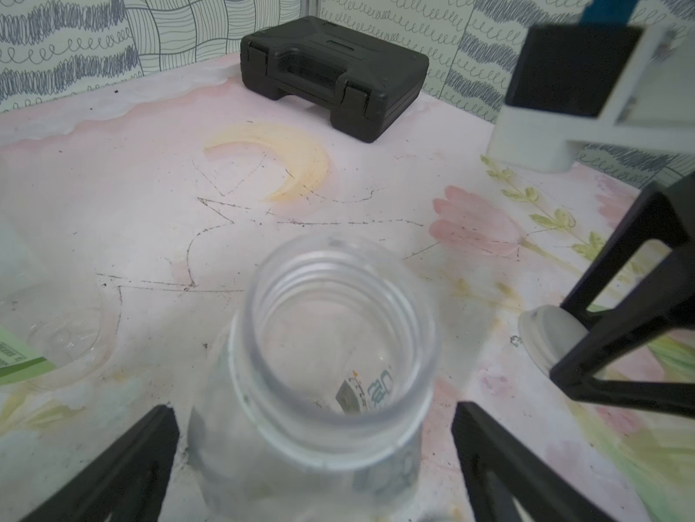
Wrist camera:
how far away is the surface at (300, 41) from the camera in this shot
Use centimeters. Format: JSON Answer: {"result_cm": 41.1}
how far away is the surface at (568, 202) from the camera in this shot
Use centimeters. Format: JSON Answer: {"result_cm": 40.4}
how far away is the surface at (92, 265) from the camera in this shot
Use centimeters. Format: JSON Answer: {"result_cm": 21.6}
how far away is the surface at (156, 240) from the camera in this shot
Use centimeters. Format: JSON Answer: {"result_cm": 24.2}
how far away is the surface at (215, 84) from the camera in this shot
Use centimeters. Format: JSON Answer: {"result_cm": 42.6}
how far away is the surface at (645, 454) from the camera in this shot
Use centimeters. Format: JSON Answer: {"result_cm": 22.7}
